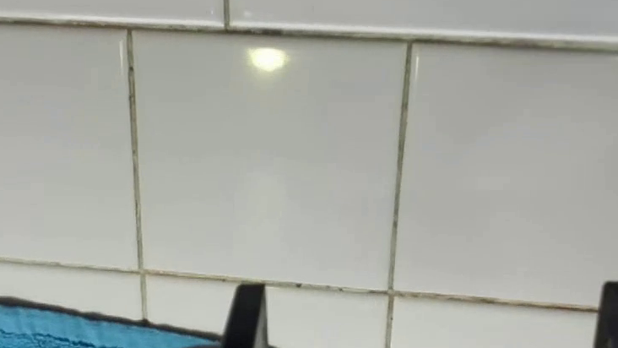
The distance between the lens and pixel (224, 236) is 26.8 cm.
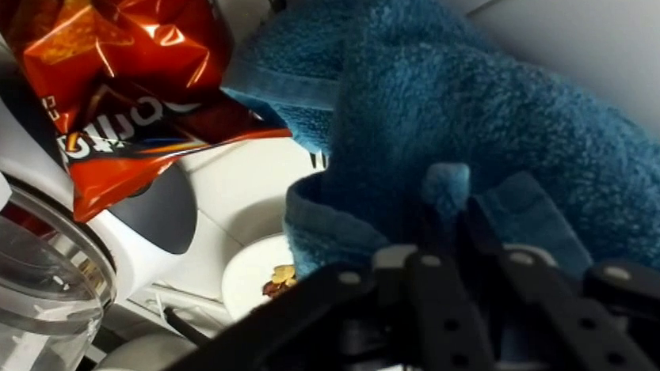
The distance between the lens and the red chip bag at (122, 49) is 26.6 cm.
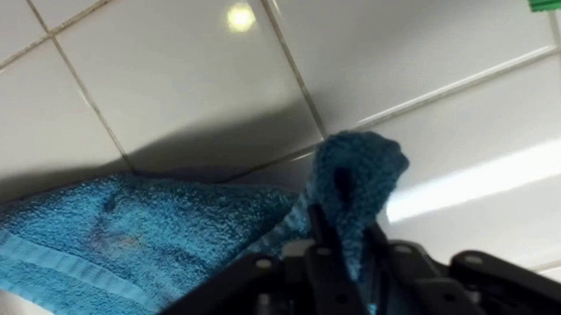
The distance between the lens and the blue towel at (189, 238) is 21.9 cm.
